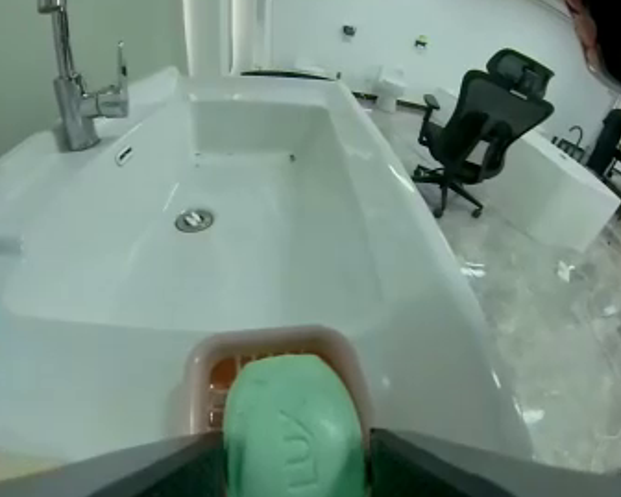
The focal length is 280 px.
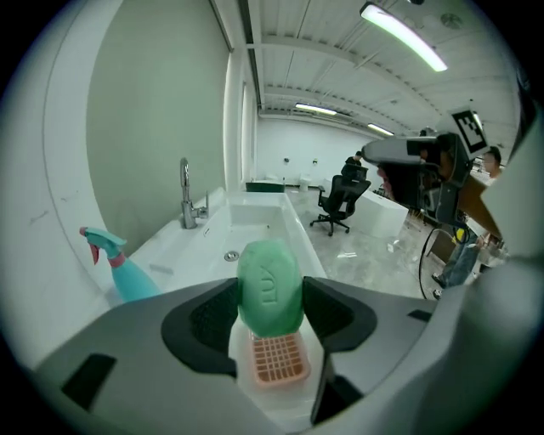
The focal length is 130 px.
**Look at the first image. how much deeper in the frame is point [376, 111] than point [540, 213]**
80.2 inches

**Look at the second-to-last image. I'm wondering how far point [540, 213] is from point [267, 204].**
86.0 inches

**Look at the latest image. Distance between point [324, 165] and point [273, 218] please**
176.0 inches

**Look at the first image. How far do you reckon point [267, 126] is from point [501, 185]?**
85.2 inches

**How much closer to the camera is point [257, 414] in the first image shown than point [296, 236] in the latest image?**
14.9 inches

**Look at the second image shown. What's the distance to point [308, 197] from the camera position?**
148.4 inches

